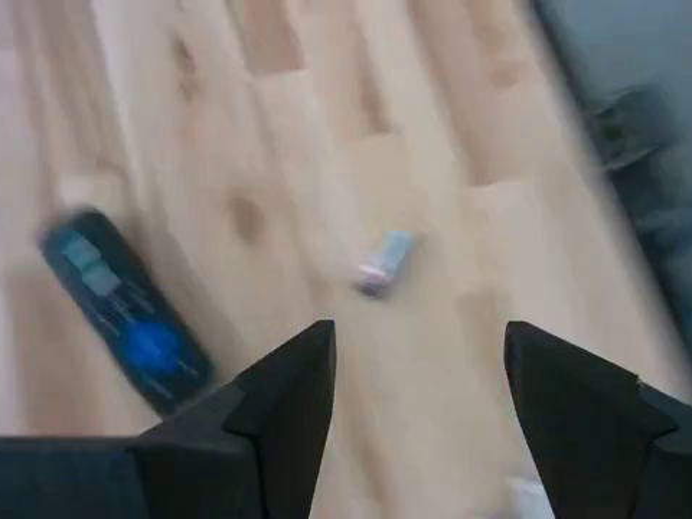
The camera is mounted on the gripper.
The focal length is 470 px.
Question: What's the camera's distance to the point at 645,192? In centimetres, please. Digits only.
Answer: 30.8

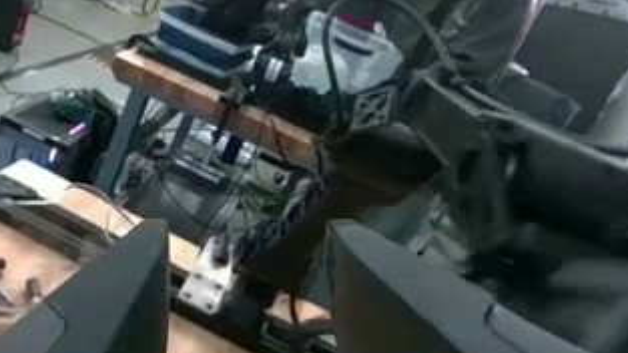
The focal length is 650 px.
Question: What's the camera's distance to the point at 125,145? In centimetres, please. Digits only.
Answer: 199.9

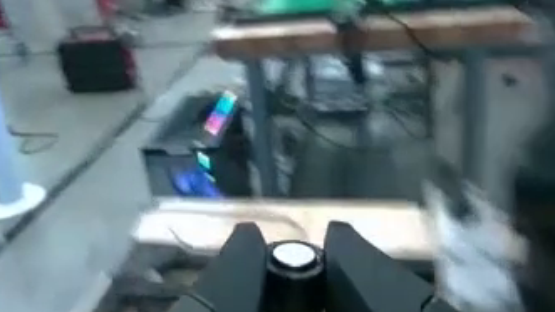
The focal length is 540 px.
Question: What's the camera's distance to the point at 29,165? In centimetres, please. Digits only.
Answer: 294.3

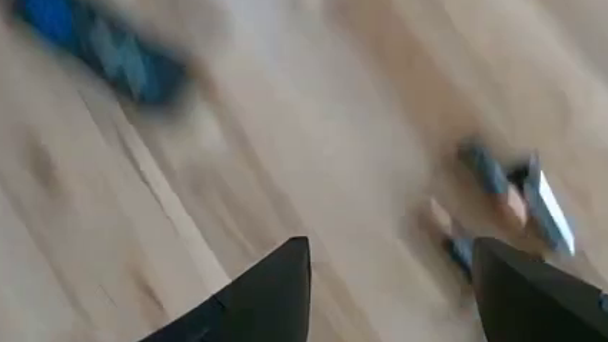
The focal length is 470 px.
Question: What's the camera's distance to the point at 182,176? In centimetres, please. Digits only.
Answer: 28.0

